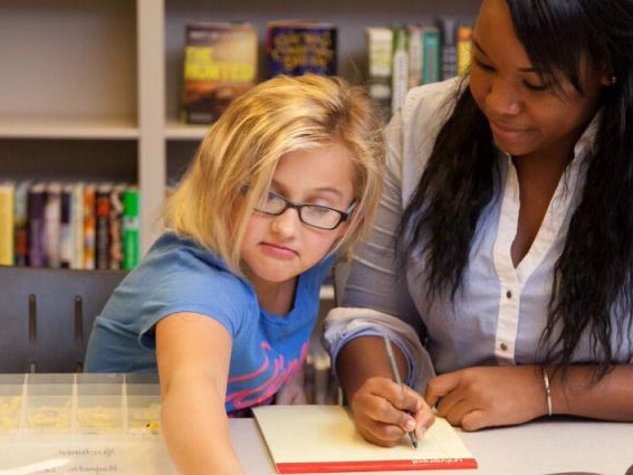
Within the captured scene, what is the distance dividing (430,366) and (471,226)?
193 millimetres

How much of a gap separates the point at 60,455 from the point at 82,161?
6.36 feet

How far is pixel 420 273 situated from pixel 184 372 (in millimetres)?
447

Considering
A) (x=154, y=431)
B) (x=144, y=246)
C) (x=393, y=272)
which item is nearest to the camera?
(x=154, y=431)

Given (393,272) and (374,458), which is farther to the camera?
(393,272)

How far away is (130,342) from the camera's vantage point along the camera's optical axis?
1.45m

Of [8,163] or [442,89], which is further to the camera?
[8,163]

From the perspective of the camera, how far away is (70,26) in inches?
118

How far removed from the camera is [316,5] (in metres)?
3.01

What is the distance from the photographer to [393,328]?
1.58m

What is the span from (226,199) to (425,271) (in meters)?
0.30

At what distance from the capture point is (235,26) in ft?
9.26

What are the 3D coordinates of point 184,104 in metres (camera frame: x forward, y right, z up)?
(2.86, -0.29, 0.29)

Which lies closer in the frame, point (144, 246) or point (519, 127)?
point (519, 127)

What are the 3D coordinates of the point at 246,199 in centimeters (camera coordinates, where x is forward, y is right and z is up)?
(135, -7, 4)

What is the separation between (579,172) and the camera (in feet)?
4.90

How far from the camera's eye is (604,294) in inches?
57.0

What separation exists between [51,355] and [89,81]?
1.47 metres

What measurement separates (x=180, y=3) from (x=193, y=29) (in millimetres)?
207

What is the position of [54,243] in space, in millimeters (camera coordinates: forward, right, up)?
(2874, -580, -13)

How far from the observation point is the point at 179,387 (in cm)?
118

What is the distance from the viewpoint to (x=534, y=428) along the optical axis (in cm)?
141

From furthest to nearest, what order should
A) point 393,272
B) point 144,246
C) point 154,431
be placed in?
point 144,246 > point 393,272 > point 154,431
